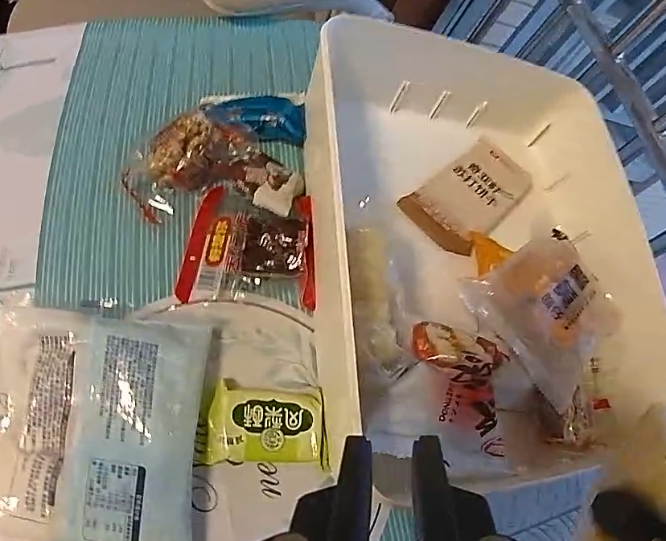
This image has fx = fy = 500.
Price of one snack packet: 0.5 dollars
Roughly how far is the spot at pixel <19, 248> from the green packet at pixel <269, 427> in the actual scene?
0.204 metres
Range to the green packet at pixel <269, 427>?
0.264 metres
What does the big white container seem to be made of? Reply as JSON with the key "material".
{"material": "plastic"}
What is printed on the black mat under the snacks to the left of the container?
The mat is blue-green and striped, not black.
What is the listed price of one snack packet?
0.5 dollars
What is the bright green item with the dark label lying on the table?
It is a small wrapped packet, probably a snack, with Chinese writing on it.
